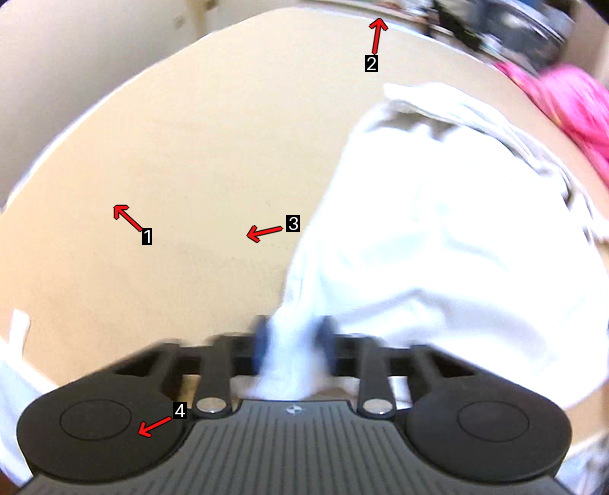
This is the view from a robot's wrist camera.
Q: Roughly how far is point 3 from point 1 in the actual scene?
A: Approx. 6 in.
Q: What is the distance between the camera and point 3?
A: Approx. 9 in.
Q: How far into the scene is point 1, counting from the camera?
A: Approx. 9 in.
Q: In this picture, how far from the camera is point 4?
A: Approx. 2 in.
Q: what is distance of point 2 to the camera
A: Approx. 51 in.
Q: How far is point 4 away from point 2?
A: Approx. 80 in.
